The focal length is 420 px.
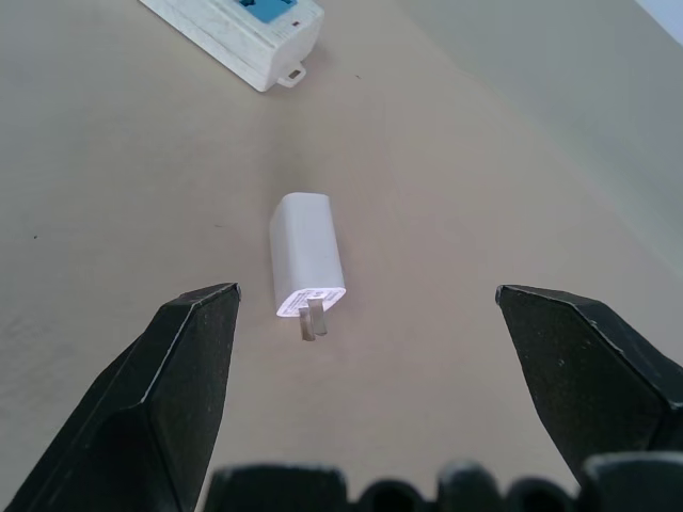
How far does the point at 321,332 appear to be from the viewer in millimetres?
203

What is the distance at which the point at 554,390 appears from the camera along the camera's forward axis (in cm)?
7.9

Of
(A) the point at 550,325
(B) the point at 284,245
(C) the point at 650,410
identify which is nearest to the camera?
(C) the point at 650,410

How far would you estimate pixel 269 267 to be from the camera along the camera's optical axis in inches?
8.68

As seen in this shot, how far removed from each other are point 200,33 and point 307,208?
0.14 m

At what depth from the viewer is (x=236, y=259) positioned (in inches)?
8.47

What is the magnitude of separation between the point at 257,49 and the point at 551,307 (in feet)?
0.72

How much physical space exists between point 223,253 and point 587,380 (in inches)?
6.94

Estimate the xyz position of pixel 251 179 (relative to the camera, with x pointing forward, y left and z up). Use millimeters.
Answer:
(239, 48, 43)

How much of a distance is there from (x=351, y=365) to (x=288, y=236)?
7.2cm

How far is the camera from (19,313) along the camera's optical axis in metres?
0.17

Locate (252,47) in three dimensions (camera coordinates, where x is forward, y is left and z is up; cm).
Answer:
(23.8, 4.8, 11.9)

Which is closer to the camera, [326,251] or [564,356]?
[564,356]

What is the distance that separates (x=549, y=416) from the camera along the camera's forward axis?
0.265ft

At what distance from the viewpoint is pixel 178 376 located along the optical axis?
2.61 inches

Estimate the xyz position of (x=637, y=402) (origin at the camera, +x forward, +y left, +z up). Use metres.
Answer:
(0.060, -0.044, -0.021)

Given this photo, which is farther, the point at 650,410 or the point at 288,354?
the point at 288,354

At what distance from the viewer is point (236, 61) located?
251 mm

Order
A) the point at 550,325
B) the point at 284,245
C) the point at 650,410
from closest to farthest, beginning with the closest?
the point at 650,410 < the point at 550,325 < the point at 284,245

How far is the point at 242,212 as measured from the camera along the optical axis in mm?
228

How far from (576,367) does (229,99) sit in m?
0.24

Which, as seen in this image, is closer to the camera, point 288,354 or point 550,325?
point 550,325

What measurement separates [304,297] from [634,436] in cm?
14.5
